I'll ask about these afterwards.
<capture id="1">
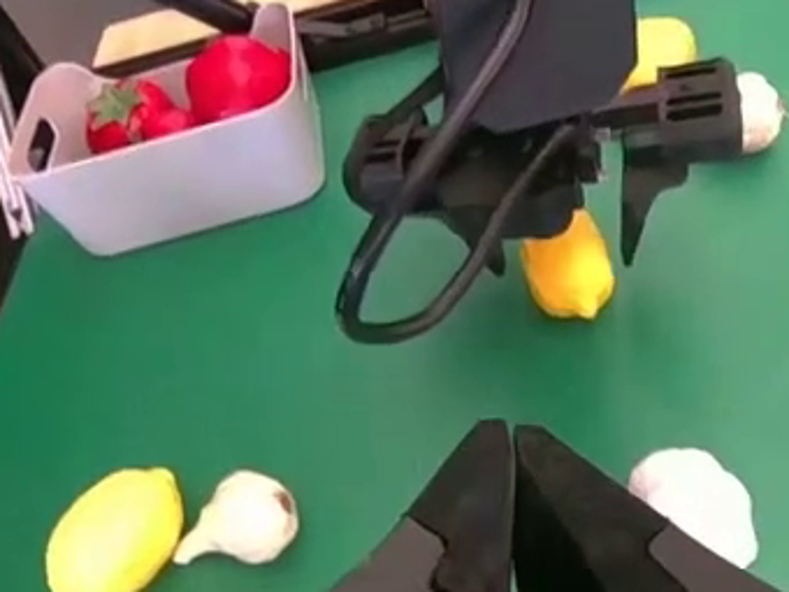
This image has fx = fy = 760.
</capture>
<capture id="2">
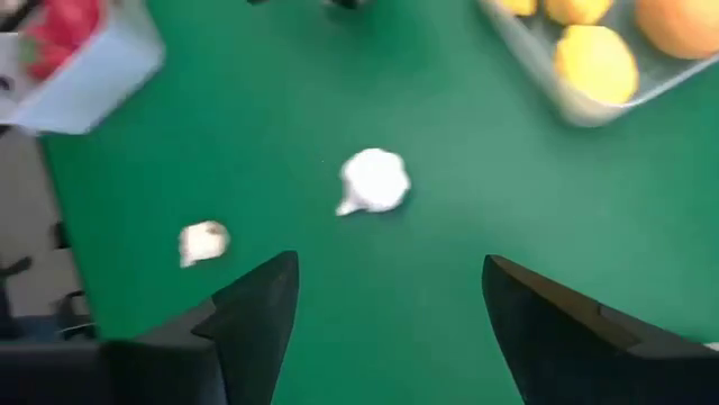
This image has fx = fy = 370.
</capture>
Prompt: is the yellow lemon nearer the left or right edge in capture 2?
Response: right

